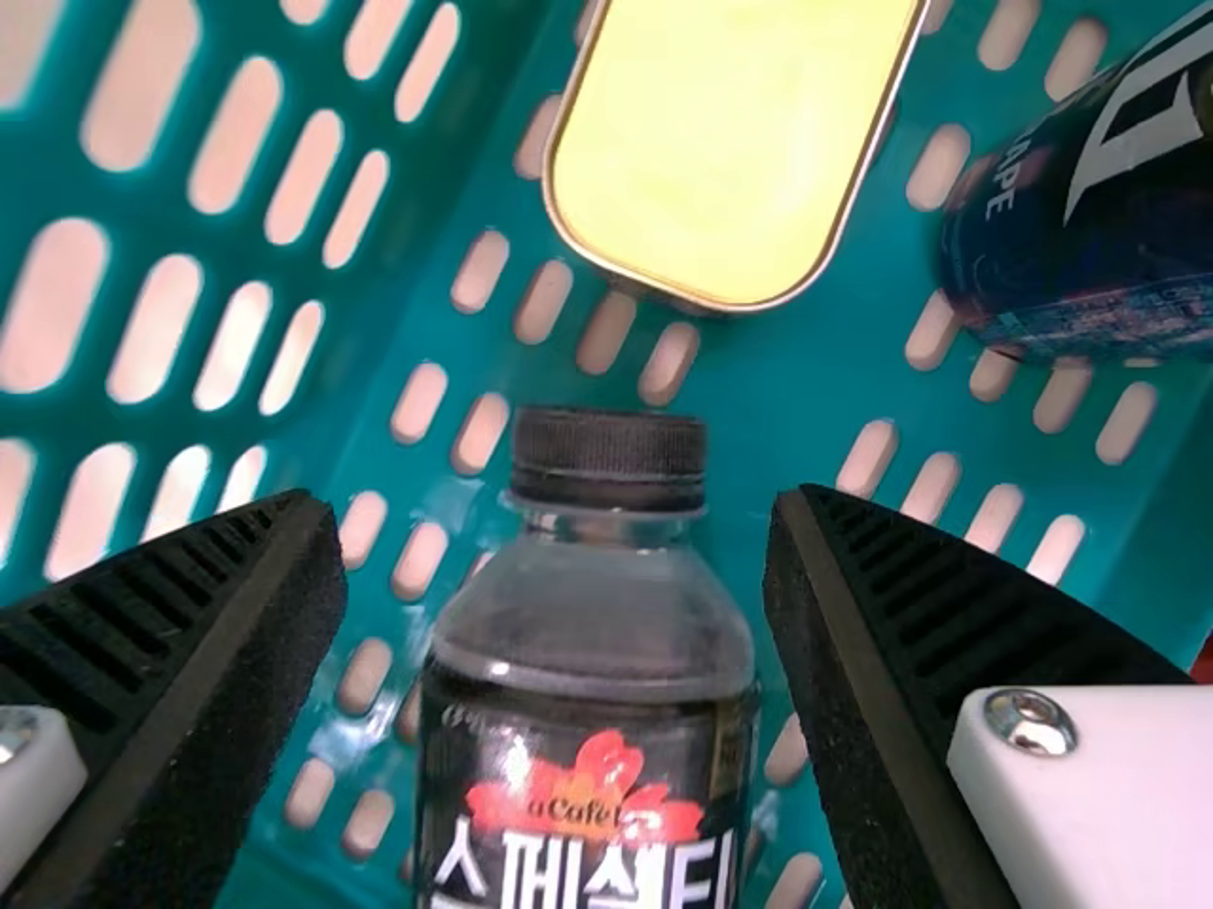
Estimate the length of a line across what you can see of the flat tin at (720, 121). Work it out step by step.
Real span ≈ 5.7 cm
Edge pixels: (572, 70), (866, 172)
Span in the image = √((866 - 572)² + (172 - 70)²) = 311 px
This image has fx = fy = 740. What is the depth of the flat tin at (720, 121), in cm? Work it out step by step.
Depth = focal length · real span / span in the image = 740 · 5.7 / 311 = 13.6 cm
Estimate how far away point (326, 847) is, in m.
0.20
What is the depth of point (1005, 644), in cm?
8.0
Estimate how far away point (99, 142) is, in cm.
9.7
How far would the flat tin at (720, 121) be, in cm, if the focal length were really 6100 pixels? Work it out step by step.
Depth = focal length · real span / span in the image = 6100 · 5.7 / 311 = 111.8 cm
